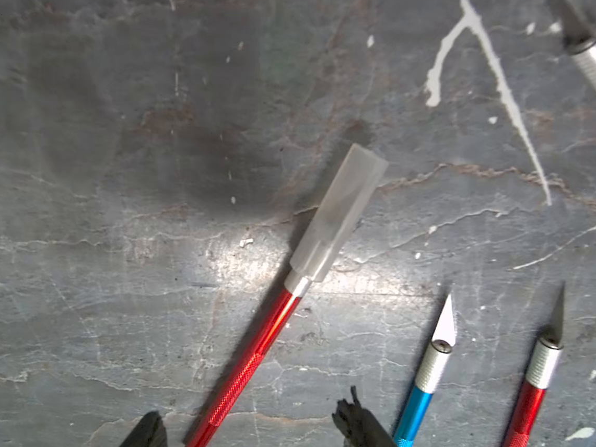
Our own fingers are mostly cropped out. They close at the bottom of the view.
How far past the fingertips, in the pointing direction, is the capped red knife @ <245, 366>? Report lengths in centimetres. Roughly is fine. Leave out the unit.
3
